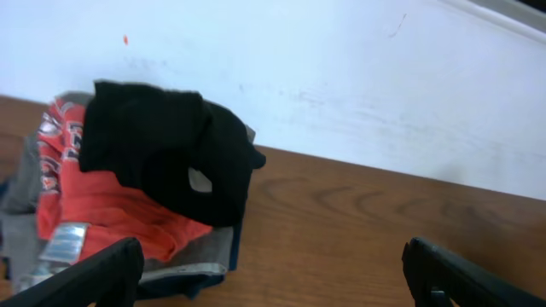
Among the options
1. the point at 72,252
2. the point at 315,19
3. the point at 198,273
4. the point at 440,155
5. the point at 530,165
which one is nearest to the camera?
the point at 72,252

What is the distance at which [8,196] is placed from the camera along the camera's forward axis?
11.53 inches

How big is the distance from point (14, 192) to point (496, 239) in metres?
0.886

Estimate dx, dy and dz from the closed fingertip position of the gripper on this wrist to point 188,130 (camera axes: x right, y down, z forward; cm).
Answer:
(-8.9, -5.7, 19.1)

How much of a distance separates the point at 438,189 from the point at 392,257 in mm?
268

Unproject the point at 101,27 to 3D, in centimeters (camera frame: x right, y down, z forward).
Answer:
(-23.9, -17.4, 37.8)

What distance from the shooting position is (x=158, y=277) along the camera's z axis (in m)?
0.317

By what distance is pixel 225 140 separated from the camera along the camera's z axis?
335mm

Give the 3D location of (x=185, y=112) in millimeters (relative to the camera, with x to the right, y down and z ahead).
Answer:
(-95, -44, 294)

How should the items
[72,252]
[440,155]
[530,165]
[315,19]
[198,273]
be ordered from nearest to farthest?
[72,252]
[198,273]
[315,19]
[440,155]
[530,165]

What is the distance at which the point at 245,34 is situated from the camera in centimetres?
39.0

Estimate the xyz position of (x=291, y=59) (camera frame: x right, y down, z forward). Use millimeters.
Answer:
(25, -144, 422)

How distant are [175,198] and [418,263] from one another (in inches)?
9.50

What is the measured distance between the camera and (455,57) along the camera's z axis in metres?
0.427

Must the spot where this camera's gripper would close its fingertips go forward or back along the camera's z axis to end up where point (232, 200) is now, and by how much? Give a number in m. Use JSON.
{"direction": "forward", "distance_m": 0.221}

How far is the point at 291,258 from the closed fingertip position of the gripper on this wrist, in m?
0.387

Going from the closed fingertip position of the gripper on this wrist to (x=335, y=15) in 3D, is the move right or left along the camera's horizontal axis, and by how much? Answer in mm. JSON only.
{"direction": "right", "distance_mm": 83}

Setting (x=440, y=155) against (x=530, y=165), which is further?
(x=530, y=165)

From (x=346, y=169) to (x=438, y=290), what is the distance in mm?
553

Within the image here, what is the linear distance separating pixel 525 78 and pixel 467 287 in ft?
1.875

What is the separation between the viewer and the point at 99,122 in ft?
0.931

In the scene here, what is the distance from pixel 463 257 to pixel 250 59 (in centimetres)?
58.7

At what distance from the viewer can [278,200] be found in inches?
20.27

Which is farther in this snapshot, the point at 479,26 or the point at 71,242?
the point at 479,26

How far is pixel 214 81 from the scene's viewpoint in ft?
1.471

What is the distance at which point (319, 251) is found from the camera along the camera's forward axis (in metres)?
0.481

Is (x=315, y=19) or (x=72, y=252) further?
(x=315, y=19)
